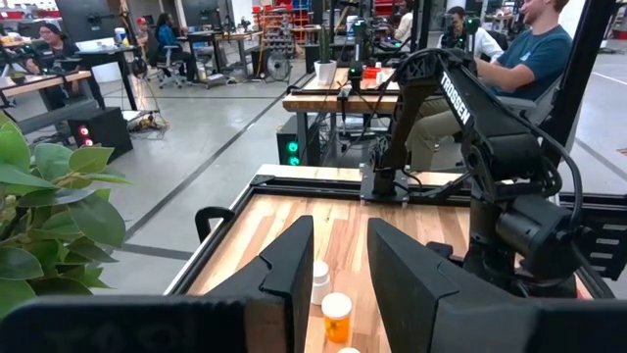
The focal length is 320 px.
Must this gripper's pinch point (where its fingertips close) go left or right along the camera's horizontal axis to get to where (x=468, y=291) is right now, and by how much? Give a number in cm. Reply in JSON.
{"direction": "right", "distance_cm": 1.9}

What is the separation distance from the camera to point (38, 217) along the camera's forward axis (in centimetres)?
18.8

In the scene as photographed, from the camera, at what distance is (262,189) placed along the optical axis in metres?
0.910

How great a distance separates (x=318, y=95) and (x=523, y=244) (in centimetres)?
169.8

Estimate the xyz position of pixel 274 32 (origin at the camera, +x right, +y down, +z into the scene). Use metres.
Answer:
(-0.799, -2.866, 6.185)

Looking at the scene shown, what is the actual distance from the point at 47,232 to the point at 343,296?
0.401m

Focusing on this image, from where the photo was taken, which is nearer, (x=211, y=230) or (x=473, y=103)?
(x=473, y=103)

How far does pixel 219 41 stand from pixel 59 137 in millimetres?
3589

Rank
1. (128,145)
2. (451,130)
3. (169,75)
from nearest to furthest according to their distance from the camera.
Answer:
1. (451,130)
2. (128,145)
3. (169,75)

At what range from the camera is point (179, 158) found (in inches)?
132.69

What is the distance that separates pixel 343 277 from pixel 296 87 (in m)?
1.690

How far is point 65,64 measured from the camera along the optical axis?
3309 millimetres

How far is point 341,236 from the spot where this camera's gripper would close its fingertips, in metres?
0.630

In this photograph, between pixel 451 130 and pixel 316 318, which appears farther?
pixel 451 130

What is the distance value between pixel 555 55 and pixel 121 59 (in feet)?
13.780

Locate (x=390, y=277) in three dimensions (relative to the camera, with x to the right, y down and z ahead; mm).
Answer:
(19, 25, 82)

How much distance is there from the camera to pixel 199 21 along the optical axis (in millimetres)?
5760

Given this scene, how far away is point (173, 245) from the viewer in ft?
6.913

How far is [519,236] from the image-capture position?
0.335 m

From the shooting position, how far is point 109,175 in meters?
0.219

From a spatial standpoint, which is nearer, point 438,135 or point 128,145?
point 438,135

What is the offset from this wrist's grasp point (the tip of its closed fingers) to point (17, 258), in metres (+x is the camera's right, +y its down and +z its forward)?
(-0.160, 0.021, 0.049)

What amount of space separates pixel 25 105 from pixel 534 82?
14.914 ft

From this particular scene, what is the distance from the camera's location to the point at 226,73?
6393mm

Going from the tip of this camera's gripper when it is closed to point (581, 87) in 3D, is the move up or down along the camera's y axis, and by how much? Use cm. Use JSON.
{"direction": "up", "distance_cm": 20.1}

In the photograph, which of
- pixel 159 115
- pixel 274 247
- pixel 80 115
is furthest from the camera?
pixel 159 115

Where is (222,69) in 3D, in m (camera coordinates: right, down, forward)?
(-1.862, -2.212, 6.349)
